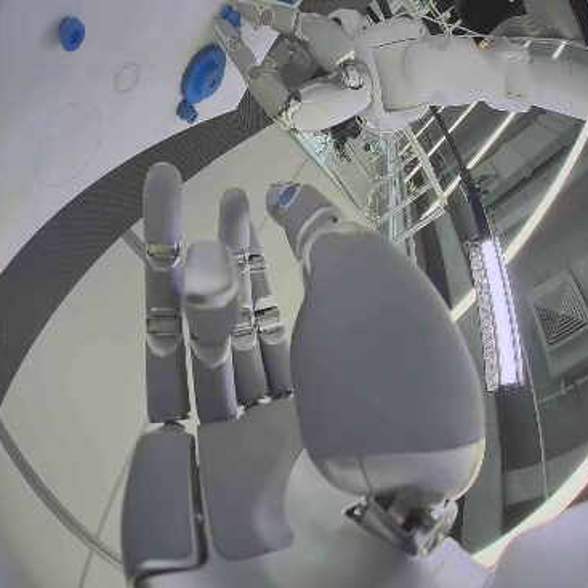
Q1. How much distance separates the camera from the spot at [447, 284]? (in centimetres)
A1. About 190.2 centimetres from the camera.

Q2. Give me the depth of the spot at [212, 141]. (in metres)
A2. That's 0.374 metres.

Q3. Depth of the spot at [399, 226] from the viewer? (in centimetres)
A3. The camera is 230.4 centimetres from the spot at [399, 226].

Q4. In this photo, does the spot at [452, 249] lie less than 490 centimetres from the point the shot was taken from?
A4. yes

